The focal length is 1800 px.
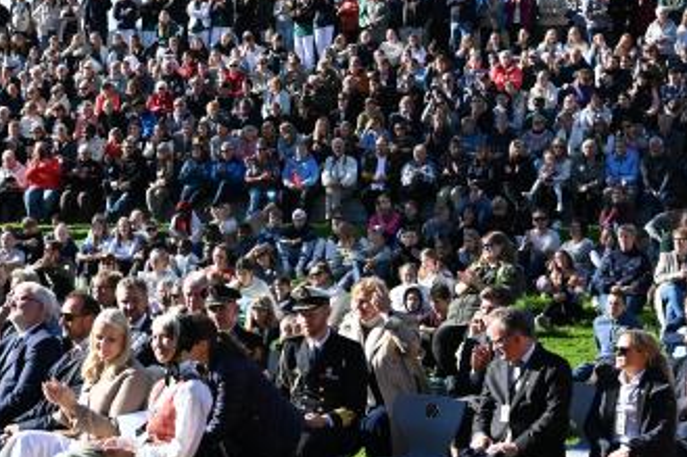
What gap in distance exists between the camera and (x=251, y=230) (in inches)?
839

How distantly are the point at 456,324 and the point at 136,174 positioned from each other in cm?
1034

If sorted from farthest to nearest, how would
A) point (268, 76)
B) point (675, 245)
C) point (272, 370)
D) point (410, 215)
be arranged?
point (268, 76) → point (410, 215) → point (675, 245) → point (272, 370)

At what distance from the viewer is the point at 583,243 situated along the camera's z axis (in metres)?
19.3

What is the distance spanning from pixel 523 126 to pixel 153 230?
5193 millimetres

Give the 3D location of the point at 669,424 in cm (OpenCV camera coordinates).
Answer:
(168, 102, 948)

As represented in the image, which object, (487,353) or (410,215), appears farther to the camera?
(410,215)

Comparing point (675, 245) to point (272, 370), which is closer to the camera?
point (272, 370)

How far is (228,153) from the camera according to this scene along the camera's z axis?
2353cm

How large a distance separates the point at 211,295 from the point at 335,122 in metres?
13.7

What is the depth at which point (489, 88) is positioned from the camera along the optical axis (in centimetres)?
2445

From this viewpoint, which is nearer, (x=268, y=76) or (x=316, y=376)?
(x=316, y=376)

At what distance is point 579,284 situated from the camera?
18.7m

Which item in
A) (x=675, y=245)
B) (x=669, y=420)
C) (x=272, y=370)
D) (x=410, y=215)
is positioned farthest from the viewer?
(x=410, y=215)

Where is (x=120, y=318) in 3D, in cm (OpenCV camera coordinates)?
(-123, 49, 984)

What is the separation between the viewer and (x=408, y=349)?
1127cm

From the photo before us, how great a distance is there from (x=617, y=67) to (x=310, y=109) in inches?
166

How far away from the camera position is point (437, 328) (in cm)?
1499

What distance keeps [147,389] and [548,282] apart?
9691 mm

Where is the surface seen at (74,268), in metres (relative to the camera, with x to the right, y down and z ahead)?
(-2.95, 0.43, 19.54)

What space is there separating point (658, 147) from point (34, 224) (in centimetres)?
776

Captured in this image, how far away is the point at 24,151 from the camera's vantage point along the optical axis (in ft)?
82.8

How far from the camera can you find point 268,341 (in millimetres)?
12363
